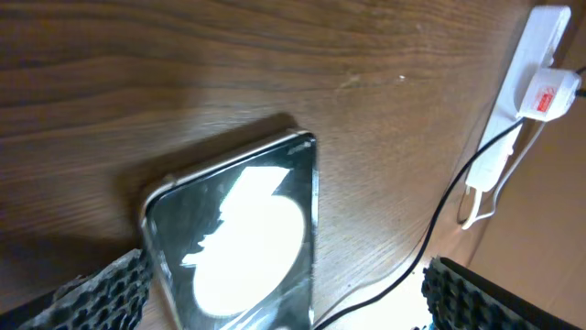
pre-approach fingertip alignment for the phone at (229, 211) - left by 2 cm and up by 1 cm
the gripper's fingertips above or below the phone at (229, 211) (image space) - below
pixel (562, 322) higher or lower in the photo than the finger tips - lower
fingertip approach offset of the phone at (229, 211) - 2 cm
